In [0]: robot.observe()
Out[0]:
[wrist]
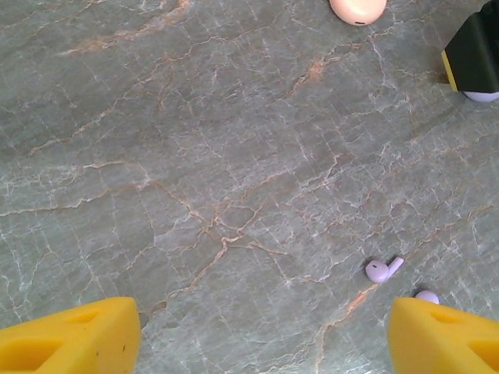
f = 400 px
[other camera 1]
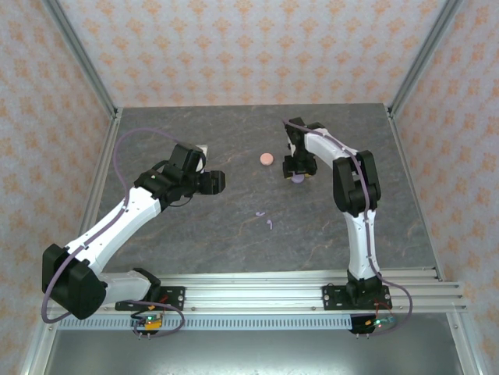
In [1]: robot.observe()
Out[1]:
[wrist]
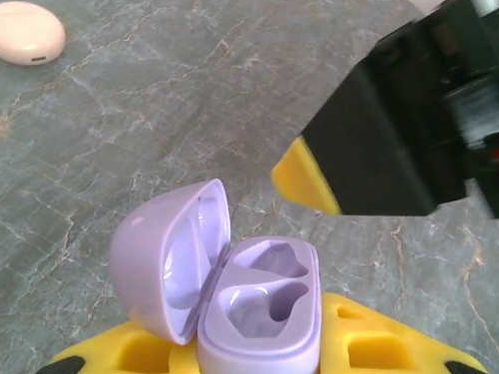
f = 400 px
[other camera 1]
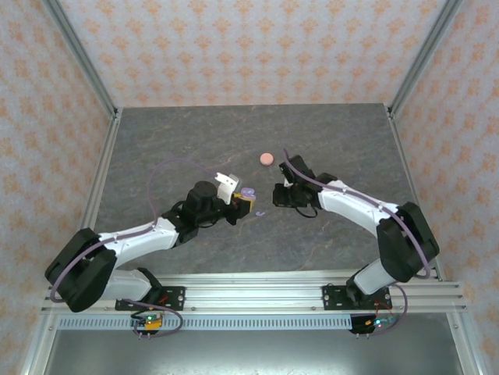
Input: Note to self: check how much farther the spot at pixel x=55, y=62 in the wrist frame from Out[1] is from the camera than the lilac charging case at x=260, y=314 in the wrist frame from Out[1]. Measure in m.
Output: 0.198 metres
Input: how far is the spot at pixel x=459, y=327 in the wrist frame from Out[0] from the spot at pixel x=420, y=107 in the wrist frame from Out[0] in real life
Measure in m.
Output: 0.293 metres
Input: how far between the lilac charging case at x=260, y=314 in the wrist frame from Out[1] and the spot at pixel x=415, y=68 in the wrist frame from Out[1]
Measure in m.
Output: 0.100 metres
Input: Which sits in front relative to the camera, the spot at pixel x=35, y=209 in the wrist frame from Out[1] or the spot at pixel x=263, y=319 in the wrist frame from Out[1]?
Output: the spot at pixel x=263, y=319 in the wrist frame from Out[1]
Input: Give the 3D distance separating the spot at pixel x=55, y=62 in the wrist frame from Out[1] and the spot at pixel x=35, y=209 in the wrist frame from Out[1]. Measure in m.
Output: 0.116 metres
